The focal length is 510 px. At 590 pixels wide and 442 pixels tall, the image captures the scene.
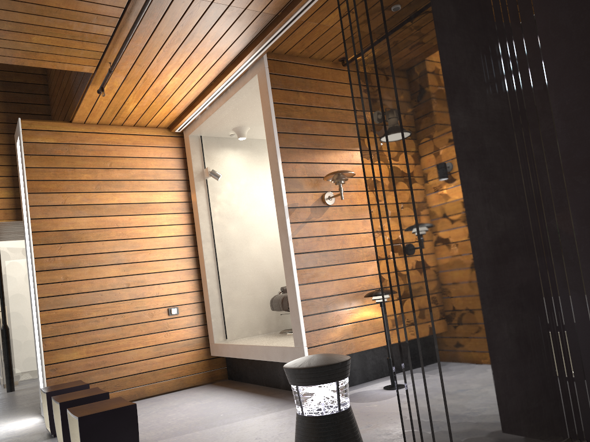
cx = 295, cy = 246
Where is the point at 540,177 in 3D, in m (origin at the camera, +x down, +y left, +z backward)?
(-0.29, -1.04, -2.16)

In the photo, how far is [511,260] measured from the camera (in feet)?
6.48

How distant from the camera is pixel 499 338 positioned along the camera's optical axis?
1.87 meters

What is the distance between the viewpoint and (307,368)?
1890 mm

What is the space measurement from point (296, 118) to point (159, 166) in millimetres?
2136

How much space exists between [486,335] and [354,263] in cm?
286

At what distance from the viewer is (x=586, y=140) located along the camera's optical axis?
239 centimetres

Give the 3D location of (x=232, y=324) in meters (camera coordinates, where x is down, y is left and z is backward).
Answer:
(0.91, 0.73, -5.98)

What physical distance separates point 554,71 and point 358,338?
2785 millimetres

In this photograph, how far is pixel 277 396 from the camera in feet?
15.4

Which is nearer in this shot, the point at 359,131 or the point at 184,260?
the point at 359,131

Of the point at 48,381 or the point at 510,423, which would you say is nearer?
the point at 510,423

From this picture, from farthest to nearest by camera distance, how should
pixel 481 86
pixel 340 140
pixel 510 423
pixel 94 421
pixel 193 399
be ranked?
1. pixel 193 399
2. pixel 340 140
3. pixel 94 421
4. pixel 481 86
5. pixel 510 423

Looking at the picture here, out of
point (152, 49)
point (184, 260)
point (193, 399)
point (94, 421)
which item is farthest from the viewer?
point (184, 260)

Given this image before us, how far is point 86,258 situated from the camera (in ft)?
17.7

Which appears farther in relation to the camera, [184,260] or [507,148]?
[184,260]

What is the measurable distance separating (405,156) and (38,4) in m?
2.95

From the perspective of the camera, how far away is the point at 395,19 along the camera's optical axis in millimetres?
1817

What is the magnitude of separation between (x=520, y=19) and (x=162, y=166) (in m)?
4.52

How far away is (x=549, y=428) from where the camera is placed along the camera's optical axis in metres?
1.95

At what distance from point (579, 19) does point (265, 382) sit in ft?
13.6

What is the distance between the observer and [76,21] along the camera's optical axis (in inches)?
144

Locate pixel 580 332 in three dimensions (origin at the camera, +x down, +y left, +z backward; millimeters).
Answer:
(366, -1207, -2158)
